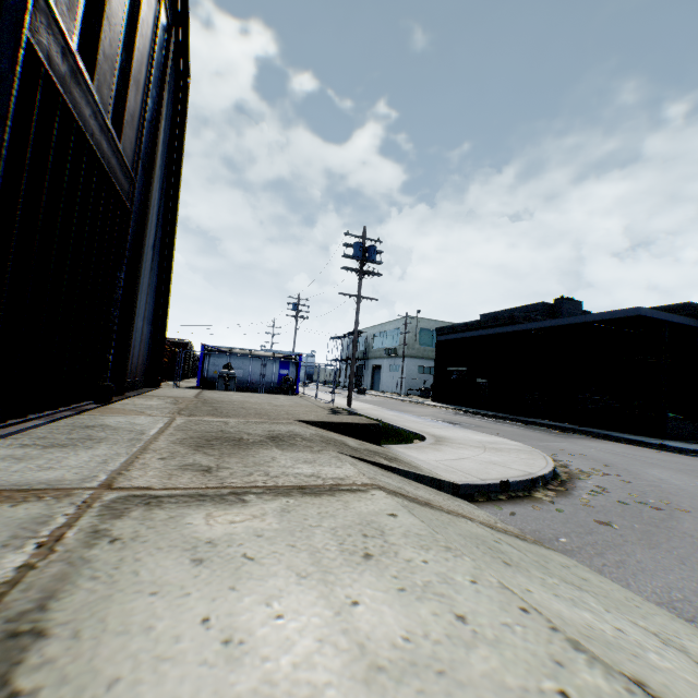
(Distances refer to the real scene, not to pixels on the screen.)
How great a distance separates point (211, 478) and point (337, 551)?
1631 mm

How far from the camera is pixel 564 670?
129 cm

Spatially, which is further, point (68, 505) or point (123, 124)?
point (123, 124)

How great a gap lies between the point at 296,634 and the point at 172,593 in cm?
59

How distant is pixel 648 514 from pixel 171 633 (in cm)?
695

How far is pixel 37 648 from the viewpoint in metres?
1.18

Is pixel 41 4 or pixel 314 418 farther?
pixel 314 418

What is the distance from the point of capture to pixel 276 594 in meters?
1.58

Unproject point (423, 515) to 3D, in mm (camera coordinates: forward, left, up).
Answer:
(2816, -603, -1342)

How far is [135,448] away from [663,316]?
21.5 m

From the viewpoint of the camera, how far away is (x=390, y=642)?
4.42 feet

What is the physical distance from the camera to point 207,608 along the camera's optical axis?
1.45 m

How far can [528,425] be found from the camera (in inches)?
747

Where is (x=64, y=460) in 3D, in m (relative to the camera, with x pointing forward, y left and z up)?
(3.29, 2.68, -1.05)

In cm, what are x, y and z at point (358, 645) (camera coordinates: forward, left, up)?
(132, -4, -112)

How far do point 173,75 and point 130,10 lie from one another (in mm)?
5071

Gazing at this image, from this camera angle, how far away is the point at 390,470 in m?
5.13

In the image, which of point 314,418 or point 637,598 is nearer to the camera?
point 637,598

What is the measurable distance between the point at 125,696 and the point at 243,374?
24.1 meters

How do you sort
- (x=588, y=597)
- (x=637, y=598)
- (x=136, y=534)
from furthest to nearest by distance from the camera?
(x=637, y=598)
(x=588, y=597)
(x=136, y=534)

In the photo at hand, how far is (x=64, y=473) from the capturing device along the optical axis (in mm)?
2932

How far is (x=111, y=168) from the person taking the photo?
6.63 meters

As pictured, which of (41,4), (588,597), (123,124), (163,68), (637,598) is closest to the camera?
(588,597)
